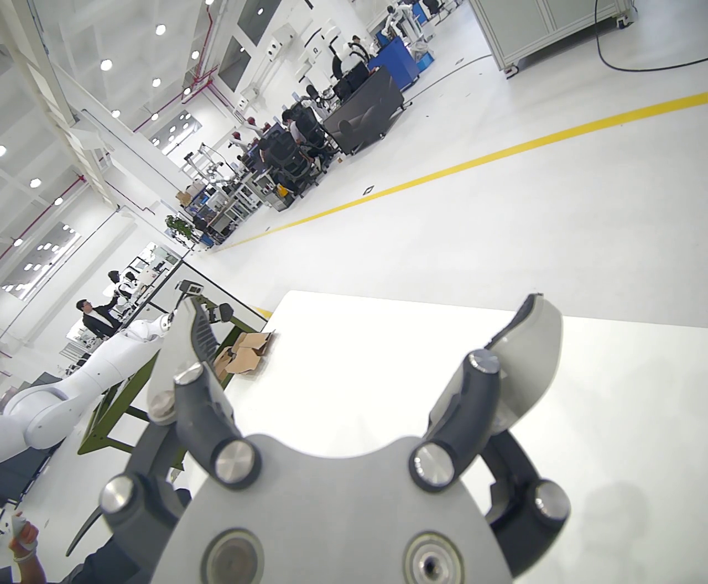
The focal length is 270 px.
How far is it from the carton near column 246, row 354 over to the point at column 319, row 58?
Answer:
Somewhere around 11.6ft.
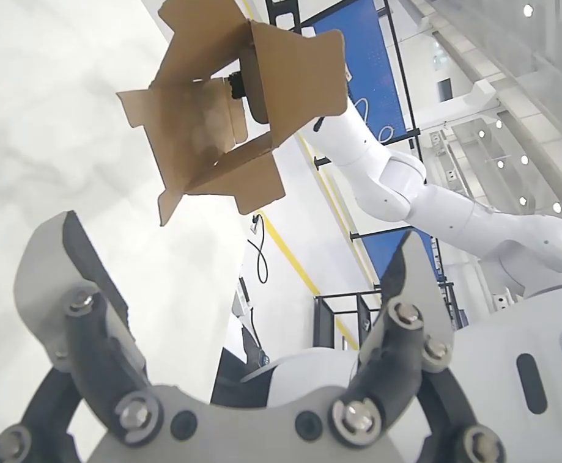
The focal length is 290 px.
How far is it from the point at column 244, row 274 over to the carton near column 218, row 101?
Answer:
Somewhere around 5.1ft.
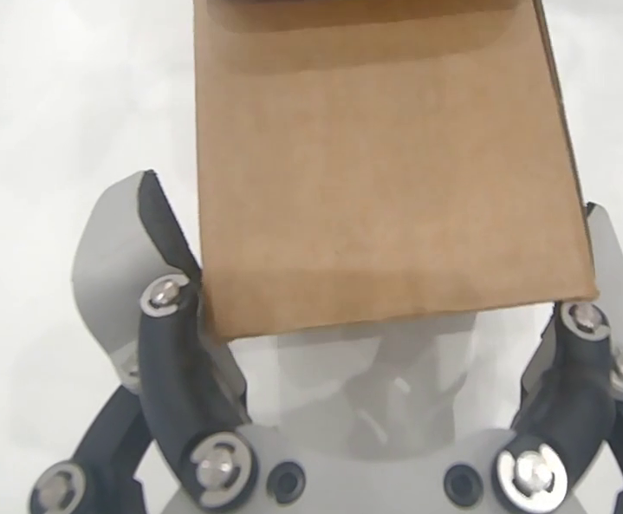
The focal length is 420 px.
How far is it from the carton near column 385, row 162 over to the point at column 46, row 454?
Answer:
Somewhere around 0.5ft.
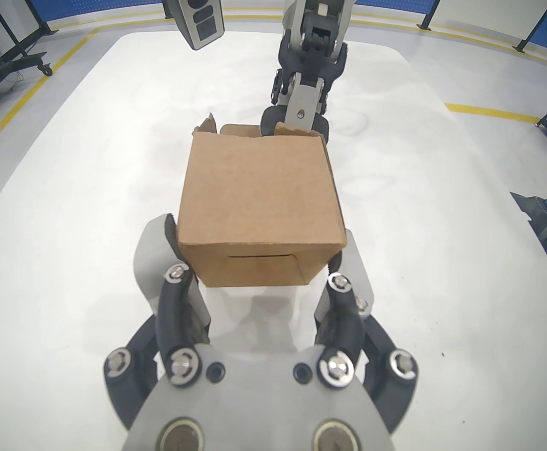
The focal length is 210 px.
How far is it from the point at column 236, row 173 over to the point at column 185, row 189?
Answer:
Somewhere around 0.1ft.
